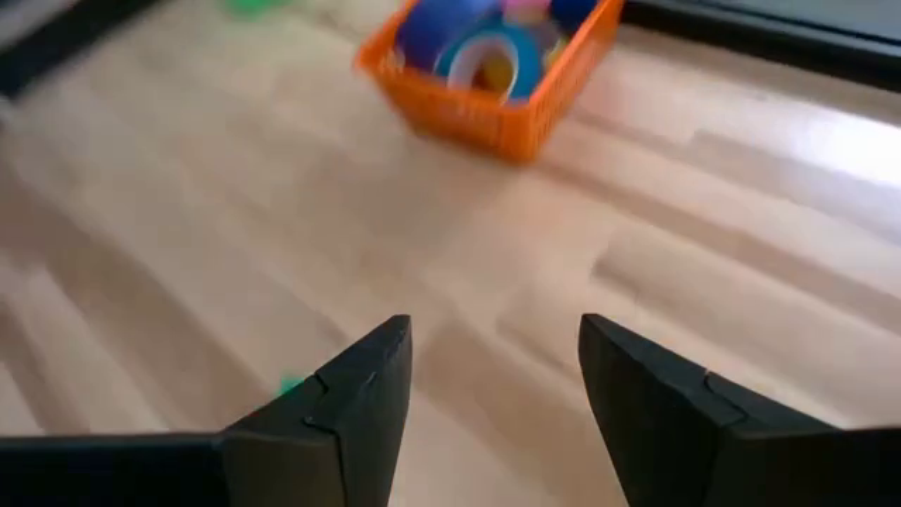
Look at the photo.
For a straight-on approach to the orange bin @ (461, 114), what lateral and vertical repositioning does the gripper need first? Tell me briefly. Jog 1.0 centimeters left and 3.9 centimeters up.
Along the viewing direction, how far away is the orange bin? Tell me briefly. Roughly 24.3 centimeters.
